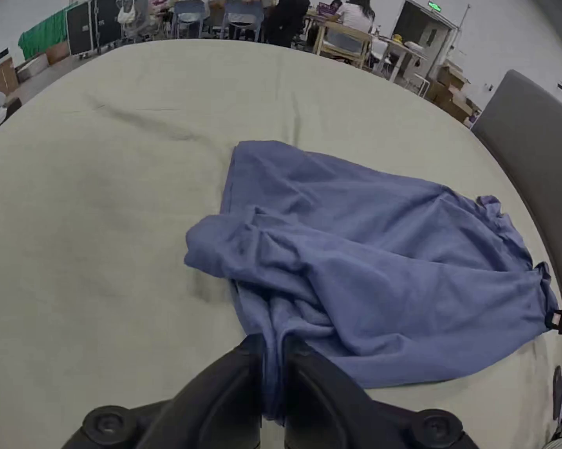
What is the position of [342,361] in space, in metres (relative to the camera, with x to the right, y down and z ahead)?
(0.039, 0.085, 0.119)

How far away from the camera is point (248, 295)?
138 mm

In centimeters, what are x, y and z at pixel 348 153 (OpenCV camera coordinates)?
(10.1, -10.7, 31.5)

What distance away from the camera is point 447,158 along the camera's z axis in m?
0.447

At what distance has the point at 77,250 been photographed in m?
0.148

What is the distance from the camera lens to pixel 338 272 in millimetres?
145

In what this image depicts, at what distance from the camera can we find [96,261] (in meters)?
0.149

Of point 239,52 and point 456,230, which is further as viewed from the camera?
point 239,52

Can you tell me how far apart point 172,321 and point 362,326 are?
13.5 centimetres

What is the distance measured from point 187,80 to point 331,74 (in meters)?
0.454

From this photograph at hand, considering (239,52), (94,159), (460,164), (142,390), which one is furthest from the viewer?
(239,52)

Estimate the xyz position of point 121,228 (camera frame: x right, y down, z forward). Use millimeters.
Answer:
(-148, 1, 172)

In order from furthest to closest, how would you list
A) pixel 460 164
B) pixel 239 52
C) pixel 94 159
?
pixel 239 52, pixel 460 164, pixel 94 159

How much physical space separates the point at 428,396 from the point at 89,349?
28.7cm

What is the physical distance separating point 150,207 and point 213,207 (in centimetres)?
6.3

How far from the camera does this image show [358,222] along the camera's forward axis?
21.2 centimetres

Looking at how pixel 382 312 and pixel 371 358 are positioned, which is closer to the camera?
pixel 371 358

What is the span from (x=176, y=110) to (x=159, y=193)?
0.618ft

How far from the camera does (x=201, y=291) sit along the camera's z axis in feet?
0.518

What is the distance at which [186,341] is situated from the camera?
134 millimetres

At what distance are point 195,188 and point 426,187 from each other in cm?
31.0

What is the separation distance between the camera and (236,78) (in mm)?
424

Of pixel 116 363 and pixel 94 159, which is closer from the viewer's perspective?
pixel 116 363
